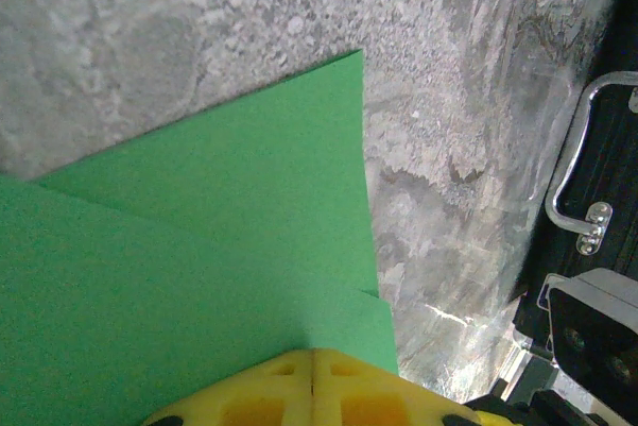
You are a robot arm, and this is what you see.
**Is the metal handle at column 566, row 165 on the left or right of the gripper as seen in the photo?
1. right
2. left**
1

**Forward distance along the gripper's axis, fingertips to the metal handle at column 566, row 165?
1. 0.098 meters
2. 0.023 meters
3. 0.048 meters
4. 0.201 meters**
4

